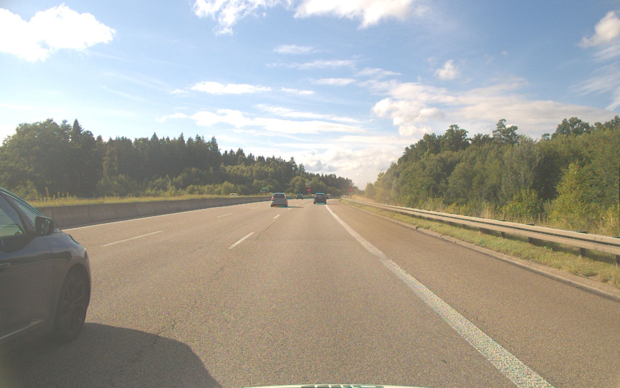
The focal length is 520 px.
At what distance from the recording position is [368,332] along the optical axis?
580 cm

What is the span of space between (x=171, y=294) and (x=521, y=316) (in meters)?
4.93

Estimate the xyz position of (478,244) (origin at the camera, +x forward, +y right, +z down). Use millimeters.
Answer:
(16005, 5002, 1563)

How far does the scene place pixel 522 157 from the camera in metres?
65.0

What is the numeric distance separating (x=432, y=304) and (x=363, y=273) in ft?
9.36

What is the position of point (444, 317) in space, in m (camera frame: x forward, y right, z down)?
(6.55, 1.63, 1.51)

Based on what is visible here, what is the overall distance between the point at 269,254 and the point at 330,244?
3.05 m

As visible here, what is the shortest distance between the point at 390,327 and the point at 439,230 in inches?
605

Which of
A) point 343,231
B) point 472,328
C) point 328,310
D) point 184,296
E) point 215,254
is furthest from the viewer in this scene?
point 343,231

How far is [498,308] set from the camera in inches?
284

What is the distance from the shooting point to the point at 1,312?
3.83 meters

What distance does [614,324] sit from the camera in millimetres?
6378

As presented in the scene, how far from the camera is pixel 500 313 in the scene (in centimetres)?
683

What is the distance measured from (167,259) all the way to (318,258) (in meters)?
3.47

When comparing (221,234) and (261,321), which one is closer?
(261,321)

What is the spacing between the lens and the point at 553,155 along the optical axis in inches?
2569

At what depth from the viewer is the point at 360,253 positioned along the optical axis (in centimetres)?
1343

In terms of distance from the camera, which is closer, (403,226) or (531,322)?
(531,322)

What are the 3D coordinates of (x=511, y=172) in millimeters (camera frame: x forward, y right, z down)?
(67270, 25297, -2249)

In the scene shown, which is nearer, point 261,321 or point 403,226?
point 261,321

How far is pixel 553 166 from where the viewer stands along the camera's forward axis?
63533 millimetres

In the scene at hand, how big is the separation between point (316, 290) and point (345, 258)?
162 inches

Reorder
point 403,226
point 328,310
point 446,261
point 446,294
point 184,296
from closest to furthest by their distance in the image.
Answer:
point 328,310 → point 184,296 → point 446,294 → point 446,261 → point 403,226
